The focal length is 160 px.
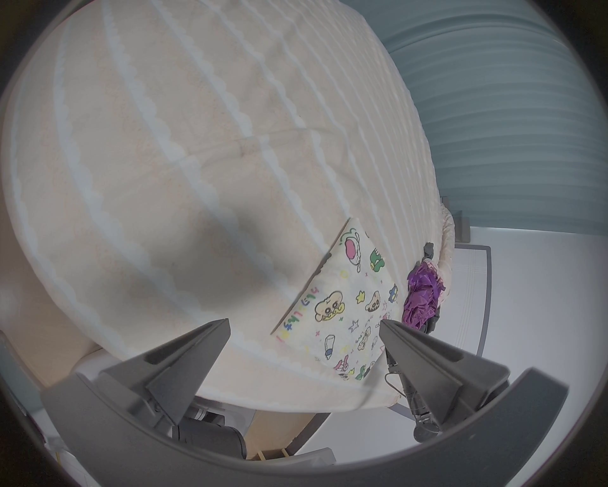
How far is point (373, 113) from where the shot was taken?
315mm

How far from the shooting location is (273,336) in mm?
172

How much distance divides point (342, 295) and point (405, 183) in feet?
1.44

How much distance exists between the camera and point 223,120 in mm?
128

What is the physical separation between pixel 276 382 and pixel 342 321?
0.12m

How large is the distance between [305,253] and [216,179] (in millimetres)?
125

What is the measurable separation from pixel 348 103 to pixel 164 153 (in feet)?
1.05

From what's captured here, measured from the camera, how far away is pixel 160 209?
101 millimetres

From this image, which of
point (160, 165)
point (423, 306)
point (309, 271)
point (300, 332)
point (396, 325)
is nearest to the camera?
point (396, 325)

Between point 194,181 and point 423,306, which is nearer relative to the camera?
point 194,181

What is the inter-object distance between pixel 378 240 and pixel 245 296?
0.28 m

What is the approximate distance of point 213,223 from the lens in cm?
13.1

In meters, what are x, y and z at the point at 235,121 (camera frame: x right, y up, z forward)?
(-0.069, 0.123, 0.135)

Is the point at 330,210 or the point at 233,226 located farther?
the point at 330,210

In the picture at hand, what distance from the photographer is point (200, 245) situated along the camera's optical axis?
12.4 cm

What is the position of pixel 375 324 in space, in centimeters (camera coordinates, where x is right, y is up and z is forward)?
(14.2, -15.9, 28.9)

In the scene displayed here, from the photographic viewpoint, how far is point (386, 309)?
0.30 m

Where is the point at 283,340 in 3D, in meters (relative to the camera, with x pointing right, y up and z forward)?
(-0.022, -0.107, 0.166)

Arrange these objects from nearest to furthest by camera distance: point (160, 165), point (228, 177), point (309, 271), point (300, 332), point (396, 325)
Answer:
1. point (396, 325)
2. point (160, 165)
3. point (228, 177)
4. point (300, 332)
5. point (309, 271)

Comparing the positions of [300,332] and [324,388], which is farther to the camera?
[324,388]

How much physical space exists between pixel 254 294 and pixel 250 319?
2.8cm

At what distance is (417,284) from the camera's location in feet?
1.66

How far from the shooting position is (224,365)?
135mm
